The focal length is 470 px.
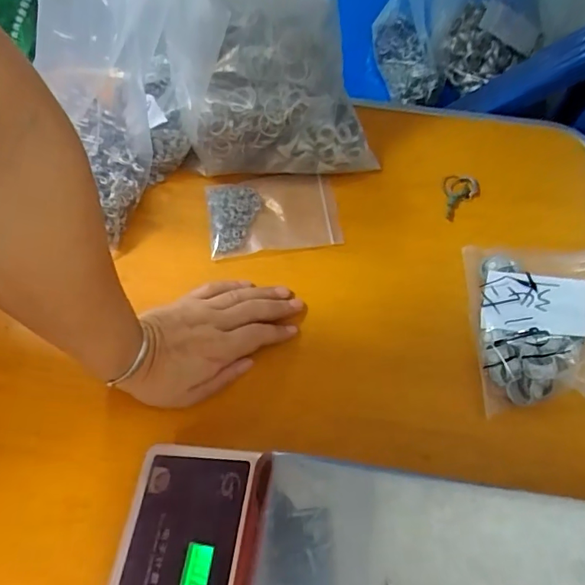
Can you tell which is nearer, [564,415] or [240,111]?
[564,415]

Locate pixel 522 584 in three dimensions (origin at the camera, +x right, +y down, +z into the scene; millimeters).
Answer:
(109, 138, 221)

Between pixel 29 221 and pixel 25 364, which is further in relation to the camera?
pixel 25 364

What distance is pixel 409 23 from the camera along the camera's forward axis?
62.7 cm

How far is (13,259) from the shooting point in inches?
8.70

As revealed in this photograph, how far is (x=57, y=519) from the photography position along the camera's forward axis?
339mm

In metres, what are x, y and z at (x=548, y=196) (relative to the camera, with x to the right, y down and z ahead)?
(0.231, -0.087, 0.423)

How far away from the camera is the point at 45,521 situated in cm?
33.8

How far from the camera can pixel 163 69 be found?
43.6cm

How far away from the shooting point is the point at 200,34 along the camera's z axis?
0.39 metres

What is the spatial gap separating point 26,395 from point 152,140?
0.25 m

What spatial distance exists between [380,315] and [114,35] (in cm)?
33.8

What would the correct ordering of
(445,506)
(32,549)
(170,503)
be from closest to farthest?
1. (445,506)
2. (170,503)
3. (32,549)

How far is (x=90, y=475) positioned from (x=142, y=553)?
91 millimetres

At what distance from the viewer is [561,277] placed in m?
0.37

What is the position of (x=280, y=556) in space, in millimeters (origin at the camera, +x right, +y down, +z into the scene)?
(-6, 132, 233)

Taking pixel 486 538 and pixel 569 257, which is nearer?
pixel 486 538

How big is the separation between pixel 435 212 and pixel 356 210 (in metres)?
0.07

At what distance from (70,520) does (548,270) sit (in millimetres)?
410

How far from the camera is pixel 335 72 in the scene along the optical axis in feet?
1.26

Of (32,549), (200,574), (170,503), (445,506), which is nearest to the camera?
(445,506)

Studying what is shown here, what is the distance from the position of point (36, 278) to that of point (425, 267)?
30.6cm

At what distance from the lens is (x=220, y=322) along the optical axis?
14.51 inches
